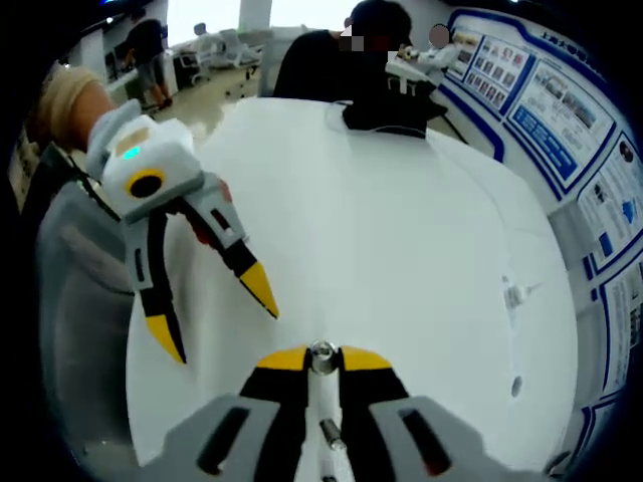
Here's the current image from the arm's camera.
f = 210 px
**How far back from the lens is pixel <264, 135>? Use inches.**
Roughly 14.4 in

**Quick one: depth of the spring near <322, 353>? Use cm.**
Roughly 11.3 cm

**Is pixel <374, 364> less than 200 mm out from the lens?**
Yes

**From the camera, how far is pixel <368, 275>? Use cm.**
Roughly 25.5 cm

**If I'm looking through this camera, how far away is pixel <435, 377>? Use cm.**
Roughly 20.1 cm

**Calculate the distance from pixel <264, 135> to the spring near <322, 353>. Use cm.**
Roughly 40.0 cm

